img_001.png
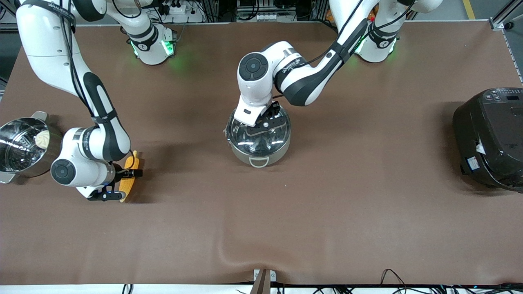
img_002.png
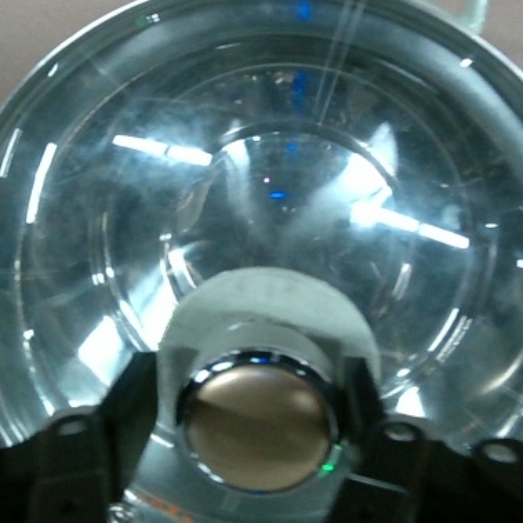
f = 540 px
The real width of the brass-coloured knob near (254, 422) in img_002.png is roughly 3.7 centimetres.
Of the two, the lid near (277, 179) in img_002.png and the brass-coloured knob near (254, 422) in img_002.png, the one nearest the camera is the brass-coloured knob.
